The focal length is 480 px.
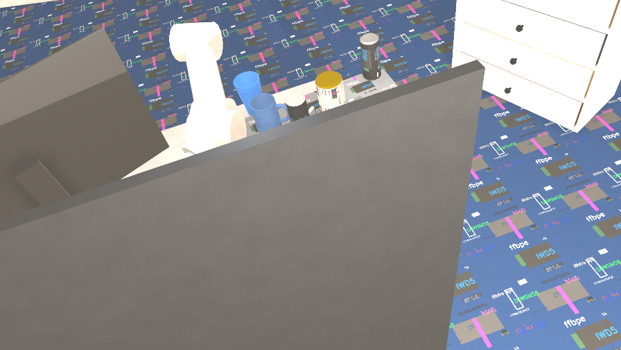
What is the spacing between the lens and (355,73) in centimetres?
253.6

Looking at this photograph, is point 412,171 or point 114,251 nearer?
point 114,251

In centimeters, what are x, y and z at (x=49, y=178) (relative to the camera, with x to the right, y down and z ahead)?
(-56.2, 0.8, 103.1)

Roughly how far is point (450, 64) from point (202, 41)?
168.7 cm

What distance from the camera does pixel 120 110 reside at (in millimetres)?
1090

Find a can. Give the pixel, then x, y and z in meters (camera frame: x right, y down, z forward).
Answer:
[330, 90], at (0.053, -0.224, 1.275)

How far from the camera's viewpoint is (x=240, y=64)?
2.76 m

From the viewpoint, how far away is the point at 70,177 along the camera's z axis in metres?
1.09

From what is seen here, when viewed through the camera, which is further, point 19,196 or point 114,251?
point 19,196

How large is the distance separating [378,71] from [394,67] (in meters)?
1.16

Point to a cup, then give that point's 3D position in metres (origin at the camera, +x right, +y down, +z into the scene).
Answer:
(248, 92), at (-0.172, -0.230, 1.327)

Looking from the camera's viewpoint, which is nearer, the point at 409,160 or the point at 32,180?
the point at 409,160

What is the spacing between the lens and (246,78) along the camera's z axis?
1.38m

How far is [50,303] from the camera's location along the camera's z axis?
27.17 inches

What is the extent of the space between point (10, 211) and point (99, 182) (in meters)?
0.19

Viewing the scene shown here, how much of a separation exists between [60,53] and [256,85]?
0.51 m

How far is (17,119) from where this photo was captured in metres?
0.95

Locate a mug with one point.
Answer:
(267, 114)

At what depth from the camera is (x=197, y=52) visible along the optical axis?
3.516 ft

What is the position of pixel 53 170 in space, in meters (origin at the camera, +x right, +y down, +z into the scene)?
(-0.567, -0.010, 1.056)
